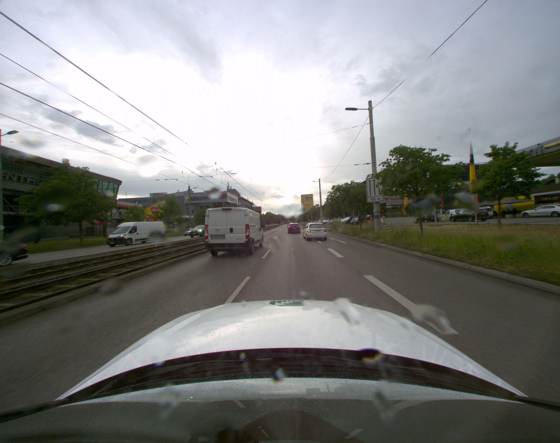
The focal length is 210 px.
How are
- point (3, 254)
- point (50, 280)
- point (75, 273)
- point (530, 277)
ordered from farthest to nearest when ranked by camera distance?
point (3, 254) → point (75, 273) → point (50, 280) → point (530, 277)

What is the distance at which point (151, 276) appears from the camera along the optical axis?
6.13 metres

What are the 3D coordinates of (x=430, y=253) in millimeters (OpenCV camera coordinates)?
(5807, 1288, 8276)

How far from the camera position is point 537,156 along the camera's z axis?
15197 millimetres

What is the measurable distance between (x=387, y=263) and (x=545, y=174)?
48.1 feet

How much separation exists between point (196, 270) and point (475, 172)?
2250 cm

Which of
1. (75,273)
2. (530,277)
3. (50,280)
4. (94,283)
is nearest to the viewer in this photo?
(530,277)

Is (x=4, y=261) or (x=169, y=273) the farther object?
(x=4, y=261)

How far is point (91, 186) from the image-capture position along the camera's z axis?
28.1 m

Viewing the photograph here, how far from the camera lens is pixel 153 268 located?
6865 millimetres

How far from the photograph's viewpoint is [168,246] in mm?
17030

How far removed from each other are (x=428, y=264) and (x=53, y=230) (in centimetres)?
6615

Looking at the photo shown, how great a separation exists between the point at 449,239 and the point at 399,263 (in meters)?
3.29

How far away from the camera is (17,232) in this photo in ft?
118

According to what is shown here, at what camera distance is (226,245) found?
8661mm

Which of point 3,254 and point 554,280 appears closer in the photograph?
point 554,280

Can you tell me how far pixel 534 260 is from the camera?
524 cm

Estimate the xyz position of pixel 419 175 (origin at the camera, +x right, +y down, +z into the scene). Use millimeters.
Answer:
(6582, -2143, 10186)

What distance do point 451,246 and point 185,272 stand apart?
937 cm

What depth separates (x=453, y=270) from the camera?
6.08m

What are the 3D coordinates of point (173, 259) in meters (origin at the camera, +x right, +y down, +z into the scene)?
(-5.06, 1.76, 9.62)

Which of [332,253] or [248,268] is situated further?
[332,253]

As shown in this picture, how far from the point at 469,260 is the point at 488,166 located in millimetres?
13567
